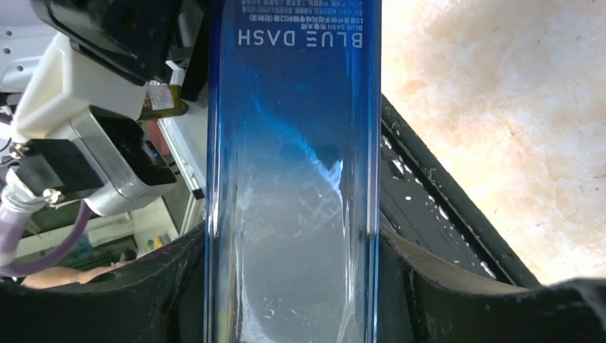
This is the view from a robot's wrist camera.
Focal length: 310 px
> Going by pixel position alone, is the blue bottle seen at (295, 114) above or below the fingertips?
Above.
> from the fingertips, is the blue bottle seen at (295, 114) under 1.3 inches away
Nope.
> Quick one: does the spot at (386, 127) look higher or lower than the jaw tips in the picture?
Higher.
